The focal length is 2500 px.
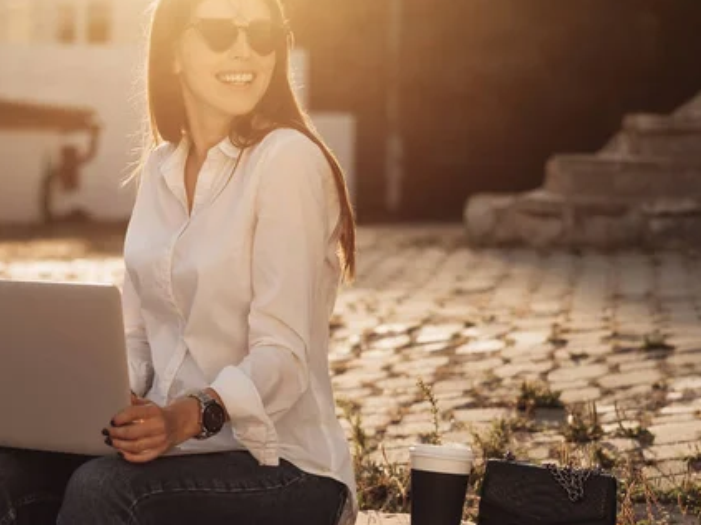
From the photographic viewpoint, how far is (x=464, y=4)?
32907 mm

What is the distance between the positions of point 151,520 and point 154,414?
0.68 ft

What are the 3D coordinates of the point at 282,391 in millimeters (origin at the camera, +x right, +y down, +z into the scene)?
(-140, 266, 5142)

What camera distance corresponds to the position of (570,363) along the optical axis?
397 inches

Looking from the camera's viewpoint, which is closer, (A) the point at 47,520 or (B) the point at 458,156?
(A) the point at 47,520

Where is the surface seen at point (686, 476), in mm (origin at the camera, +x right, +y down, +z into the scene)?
(926, 588, 6893)

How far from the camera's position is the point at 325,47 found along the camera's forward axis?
36.7 metres

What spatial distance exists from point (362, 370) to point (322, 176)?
16.9 ft

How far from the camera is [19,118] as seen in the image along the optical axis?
114ft

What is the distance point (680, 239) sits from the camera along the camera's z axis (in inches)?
721

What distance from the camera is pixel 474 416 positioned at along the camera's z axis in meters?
8.55

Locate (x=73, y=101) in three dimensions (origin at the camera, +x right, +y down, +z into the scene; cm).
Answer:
(-428, -249, 3860)

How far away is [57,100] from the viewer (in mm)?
38550

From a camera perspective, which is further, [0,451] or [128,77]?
[128,77]

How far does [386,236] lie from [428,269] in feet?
21.9

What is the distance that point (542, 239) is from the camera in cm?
1907

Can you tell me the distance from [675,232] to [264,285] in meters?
13.4

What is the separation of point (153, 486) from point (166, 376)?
50 cm

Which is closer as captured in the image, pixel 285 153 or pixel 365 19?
pixel 285 153

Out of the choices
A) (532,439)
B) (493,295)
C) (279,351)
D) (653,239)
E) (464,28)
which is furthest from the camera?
(464,28)

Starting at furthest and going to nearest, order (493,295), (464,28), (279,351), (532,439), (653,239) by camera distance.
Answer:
1. (464,28)
2. (653,239)
3. (493,295)
4. (532,439)
5. (279,351)

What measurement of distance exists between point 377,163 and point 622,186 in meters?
17.2

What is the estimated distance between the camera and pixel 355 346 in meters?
11.4
